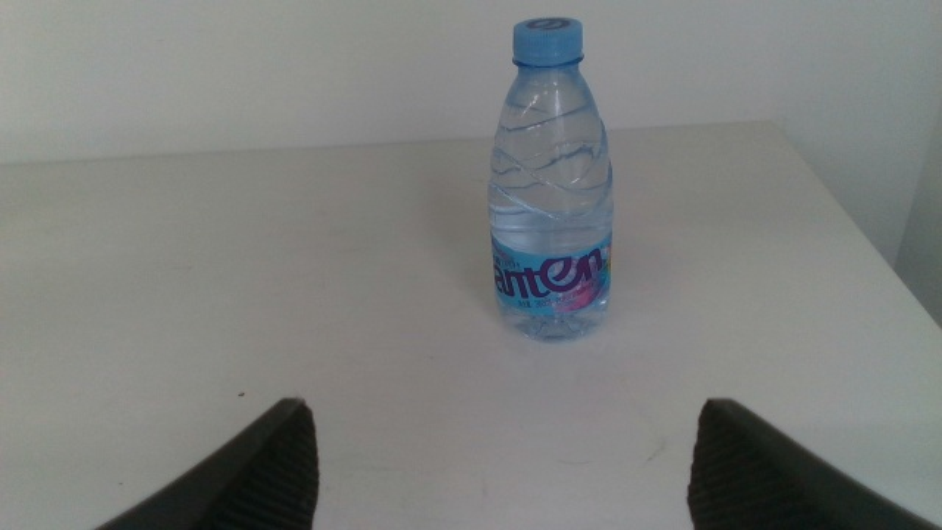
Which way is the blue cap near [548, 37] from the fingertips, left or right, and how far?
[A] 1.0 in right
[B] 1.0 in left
[A] 1.0 in right

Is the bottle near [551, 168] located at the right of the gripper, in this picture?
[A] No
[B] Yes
[B] Yes

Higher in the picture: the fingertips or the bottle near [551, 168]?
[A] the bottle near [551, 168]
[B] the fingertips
[A] the bottle near [551, 168]

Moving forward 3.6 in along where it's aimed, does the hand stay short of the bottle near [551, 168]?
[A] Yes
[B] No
[A] Yes

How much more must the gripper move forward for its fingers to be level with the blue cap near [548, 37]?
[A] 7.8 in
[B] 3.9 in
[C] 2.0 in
[A] 7.8 in

